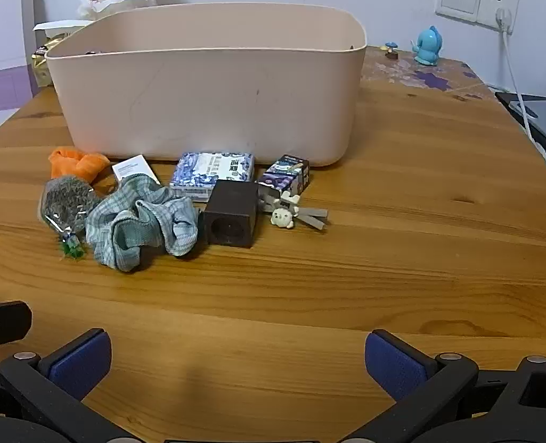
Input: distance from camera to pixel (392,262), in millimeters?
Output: Around 285 mm.
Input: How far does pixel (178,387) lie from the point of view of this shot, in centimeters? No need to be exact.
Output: The camera is 21 cm from pixel (178,387).
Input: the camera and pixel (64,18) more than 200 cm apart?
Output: no
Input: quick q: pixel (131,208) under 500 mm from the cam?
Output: yes
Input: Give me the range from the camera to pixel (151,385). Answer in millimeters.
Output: 207 mm from the camera.
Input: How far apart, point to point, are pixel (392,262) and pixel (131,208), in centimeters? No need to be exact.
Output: Estimated: 19 cm.
